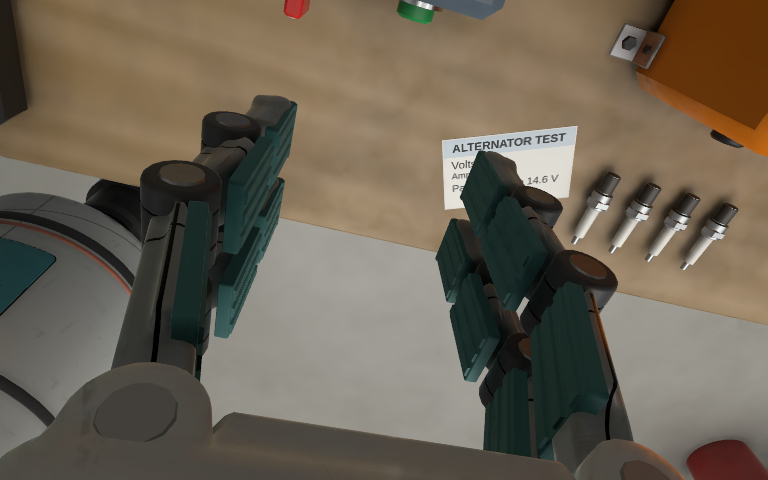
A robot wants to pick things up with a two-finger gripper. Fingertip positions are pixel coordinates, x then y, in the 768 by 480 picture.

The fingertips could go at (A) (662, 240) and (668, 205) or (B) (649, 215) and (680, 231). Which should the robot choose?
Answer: B

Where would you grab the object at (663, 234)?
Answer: [[644, 215], [677, 239]]

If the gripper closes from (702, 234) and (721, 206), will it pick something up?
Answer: No

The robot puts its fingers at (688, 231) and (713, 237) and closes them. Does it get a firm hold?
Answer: Yes

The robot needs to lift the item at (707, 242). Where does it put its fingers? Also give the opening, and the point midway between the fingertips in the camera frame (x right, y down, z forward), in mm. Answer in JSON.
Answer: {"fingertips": [[682, 227], [727, 232]], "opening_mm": 52, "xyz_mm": [343, -10, 485]}

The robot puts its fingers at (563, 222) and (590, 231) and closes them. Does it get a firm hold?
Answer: Yes

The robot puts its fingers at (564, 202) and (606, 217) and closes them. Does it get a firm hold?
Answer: Yes

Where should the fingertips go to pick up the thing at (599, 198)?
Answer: [[569, 197], [606, 213]]

